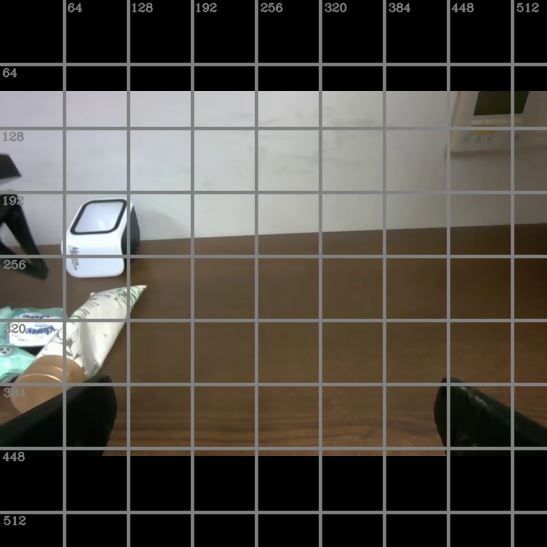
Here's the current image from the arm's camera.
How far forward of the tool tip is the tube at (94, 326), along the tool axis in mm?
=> I'd say 225 mm.
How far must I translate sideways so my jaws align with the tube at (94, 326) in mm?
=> From here, 195 mm to the left.
